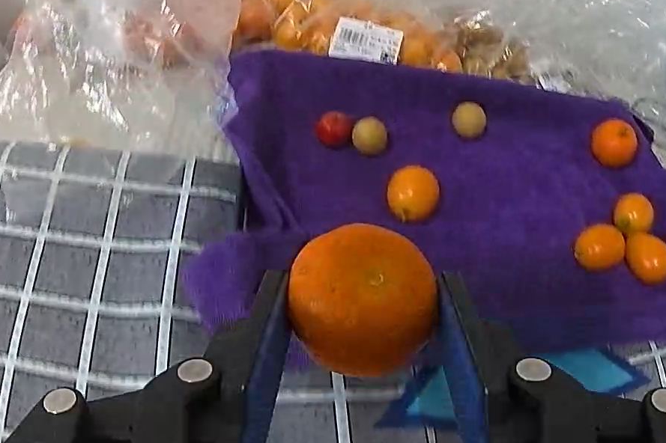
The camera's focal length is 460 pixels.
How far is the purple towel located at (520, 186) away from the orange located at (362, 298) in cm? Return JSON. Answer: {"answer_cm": 24.7}
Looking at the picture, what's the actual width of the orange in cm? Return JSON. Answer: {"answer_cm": 3.6}
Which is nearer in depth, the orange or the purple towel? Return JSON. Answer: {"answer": "orange"}
